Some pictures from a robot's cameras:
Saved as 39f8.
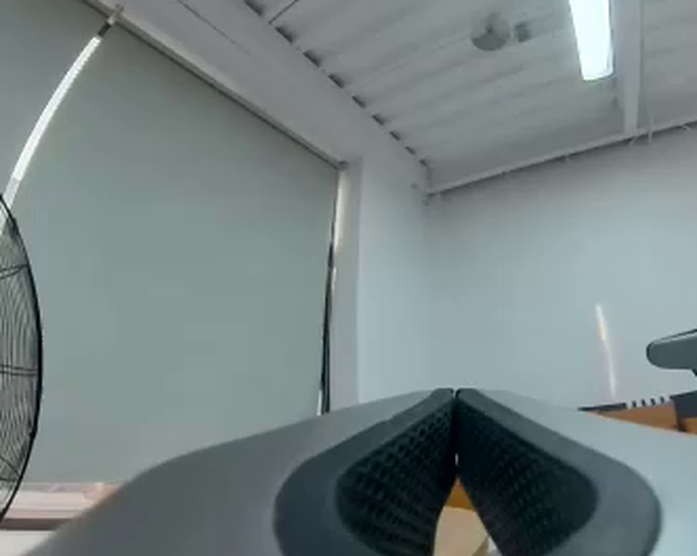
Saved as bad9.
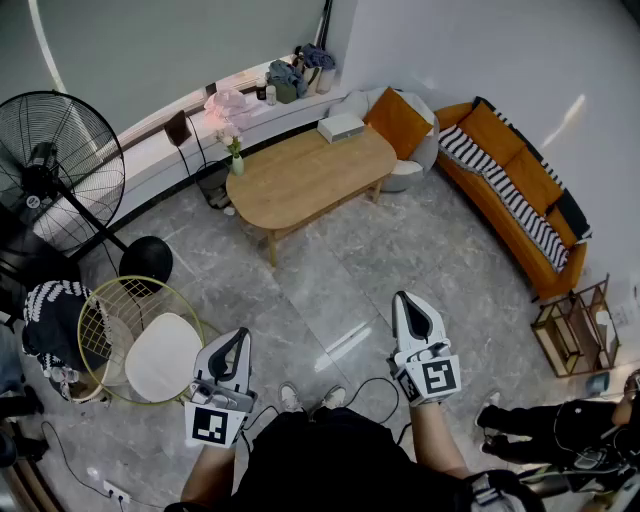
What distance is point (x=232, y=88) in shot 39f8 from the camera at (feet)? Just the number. 5.3
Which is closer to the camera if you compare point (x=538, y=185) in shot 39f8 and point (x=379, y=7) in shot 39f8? point (x=379, y=7) in shot 39f8
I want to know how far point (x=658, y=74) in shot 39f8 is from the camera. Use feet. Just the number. 3.9
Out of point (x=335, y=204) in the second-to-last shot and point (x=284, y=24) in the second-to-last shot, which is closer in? point (x=284, y=24) in the second-to-last shot
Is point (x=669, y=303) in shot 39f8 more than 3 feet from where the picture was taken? yes
